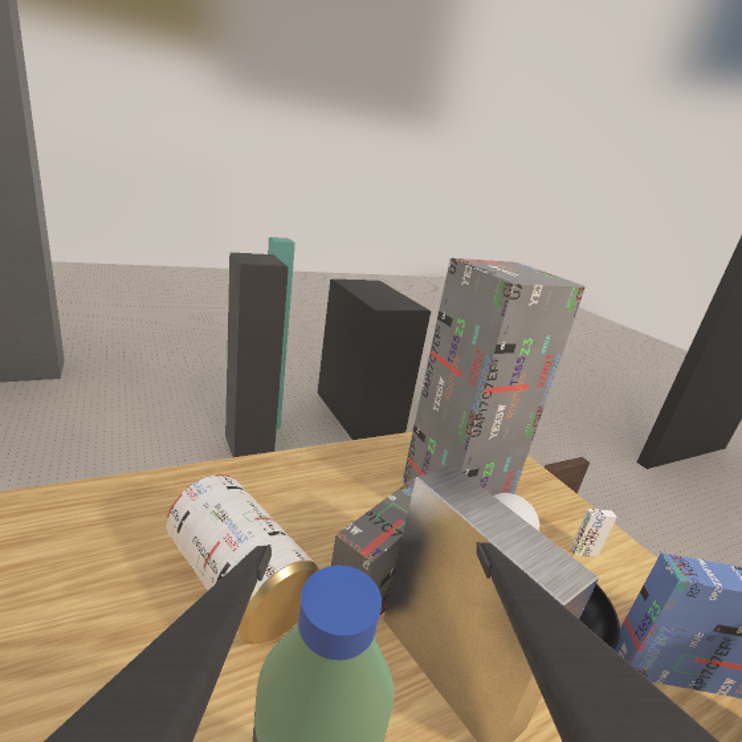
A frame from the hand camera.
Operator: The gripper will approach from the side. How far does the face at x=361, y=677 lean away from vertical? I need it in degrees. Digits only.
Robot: 25
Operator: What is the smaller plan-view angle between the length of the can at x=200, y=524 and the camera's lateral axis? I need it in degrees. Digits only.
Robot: 46
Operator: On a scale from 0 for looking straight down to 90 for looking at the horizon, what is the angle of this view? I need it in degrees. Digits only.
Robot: 66
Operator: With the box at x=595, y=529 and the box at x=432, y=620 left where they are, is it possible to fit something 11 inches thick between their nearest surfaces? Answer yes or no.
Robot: No.
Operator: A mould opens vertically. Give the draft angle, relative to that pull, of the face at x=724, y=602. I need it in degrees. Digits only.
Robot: 0
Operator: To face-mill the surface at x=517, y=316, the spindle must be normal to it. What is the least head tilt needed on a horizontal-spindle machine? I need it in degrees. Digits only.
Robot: 0
